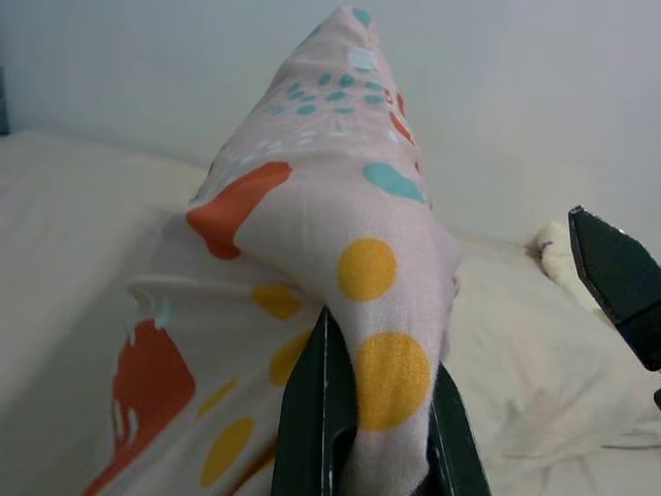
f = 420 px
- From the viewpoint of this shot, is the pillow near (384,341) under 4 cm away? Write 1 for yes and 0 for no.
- 0
